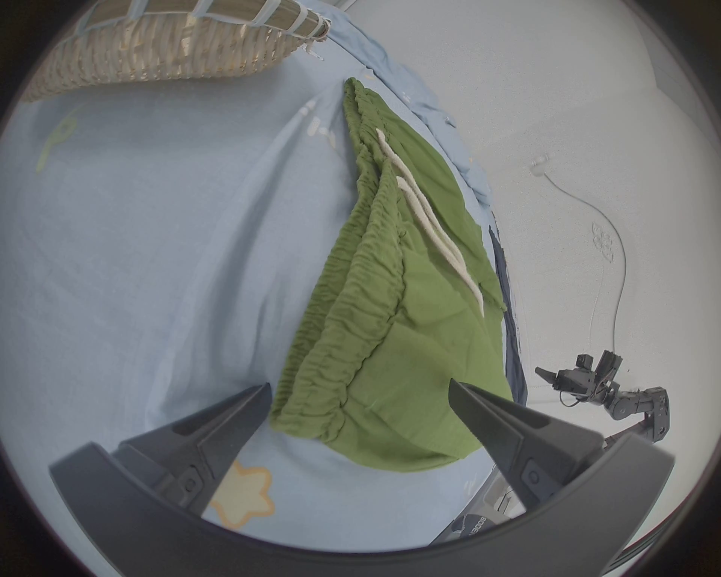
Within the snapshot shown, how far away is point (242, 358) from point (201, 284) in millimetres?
34

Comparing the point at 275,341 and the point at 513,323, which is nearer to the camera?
the point at 275,341

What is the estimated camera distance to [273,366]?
7.9 centimetres

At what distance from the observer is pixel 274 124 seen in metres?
0.103

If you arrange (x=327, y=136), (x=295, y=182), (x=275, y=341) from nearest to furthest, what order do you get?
1. (x=275, y=341)
2. (x=295, y=182)
3. (x=327, y=136)

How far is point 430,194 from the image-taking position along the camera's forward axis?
18.6cm

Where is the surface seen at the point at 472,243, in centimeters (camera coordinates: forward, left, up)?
(22.4, -14.2, 5.7)

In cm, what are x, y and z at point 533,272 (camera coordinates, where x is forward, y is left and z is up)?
(79.2, -88.3, 8.6)

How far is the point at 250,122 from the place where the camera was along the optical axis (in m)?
0.091

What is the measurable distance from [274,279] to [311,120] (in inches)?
5.51

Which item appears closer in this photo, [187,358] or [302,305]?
[187,358]

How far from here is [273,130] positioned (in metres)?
0.102

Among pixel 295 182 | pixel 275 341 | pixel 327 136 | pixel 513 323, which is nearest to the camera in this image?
pixel 275 341

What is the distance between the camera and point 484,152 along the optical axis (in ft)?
3.983

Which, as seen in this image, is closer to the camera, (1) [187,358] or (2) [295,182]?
(1) [187,358]

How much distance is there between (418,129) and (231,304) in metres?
0.568

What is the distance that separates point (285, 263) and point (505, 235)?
4.203ft

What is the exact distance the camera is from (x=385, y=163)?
133mm

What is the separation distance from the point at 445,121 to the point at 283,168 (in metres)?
0.787

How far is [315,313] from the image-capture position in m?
0.094

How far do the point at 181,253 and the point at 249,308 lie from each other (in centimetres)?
3.7

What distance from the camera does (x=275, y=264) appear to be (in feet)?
0.297

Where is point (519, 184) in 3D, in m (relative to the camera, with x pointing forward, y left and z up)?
(0.947, -1.027, 0.674)
